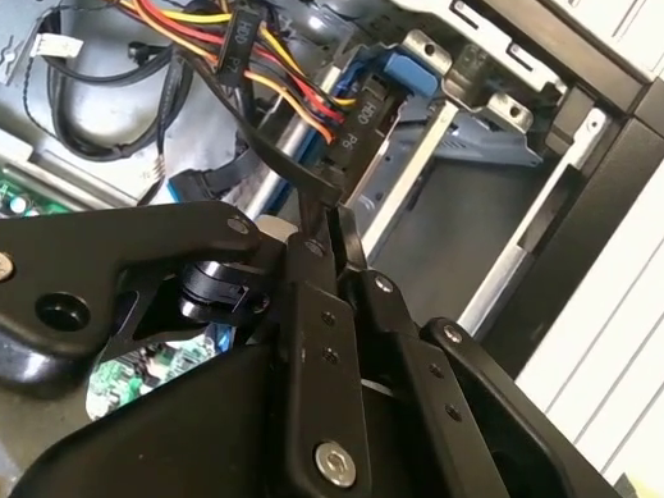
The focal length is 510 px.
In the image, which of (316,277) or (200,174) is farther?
(200,174)

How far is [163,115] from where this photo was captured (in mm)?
251

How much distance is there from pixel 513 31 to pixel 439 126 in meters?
0.04

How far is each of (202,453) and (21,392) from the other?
25 mm

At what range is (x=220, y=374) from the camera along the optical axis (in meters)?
0.08

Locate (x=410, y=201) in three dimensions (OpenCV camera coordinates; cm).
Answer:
(4.9, -3.0, 32.3)

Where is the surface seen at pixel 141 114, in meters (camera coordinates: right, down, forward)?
(-0.113, -0.079, 0.290)

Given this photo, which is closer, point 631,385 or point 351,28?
point 351,28

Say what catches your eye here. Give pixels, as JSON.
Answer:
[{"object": "cables", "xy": [250, 60]}]

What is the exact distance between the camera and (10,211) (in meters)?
0.27

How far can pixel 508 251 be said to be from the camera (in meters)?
0.17

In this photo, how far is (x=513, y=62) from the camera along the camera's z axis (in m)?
0.16

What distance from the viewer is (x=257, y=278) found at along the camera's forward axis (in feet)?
0.36

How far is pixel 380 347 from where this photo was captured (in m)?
0.10

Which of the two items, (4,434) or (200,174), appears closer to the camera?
(4,434)

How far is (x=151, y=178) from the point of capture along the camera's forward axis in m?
0.30

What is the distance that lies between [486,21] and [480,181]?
97 millimetres

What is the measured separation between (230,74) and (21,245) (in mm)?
106
